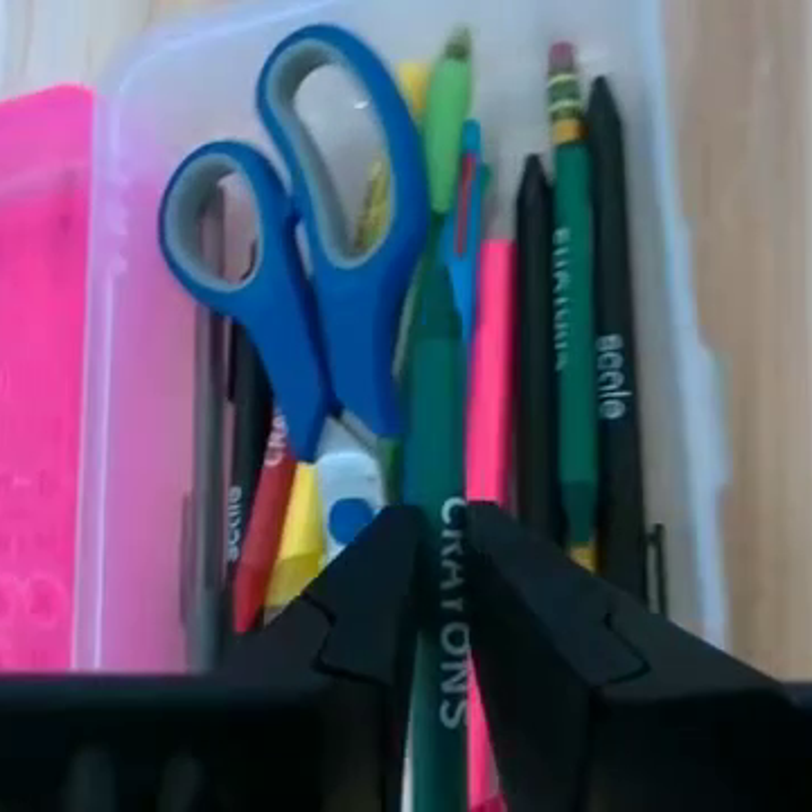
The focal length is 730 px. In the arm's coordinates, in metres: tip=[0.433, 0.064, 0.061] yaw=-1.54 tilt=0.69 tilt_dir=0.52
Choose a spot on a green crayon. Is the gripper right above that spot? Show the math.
Green crayon: at (440, 643)
Going straight down, the gripper lands at: (521, 559)
Error right in the image ≈ 0.003 m
Error up in the image ≈ -0.014 m
Image right, in the arm's axes = (cos(yaw), sin(yaw)) = (cos(-1.54), sin(-1.54)) = (0.031, -1.000)
Image up, in the arm's axes = (-sin(yaw), cos(yaw)) = (1.000, 0.031)
Move = error right × image right + error up × image up = 0.003 × (0.031, -1.000) + (-0.014) × (1.000, 0.031) = (-0.014, -0.003) m
New position = tip + move = (0.433, 0.064) + (-0.014, -0.003) = (0.419, 0.061) m
Distance to move = √((-0.014)² + (-0.003)²) = 0.014 m
Lined up (within 0.02 m)? 0.014 < 0.02, so yes
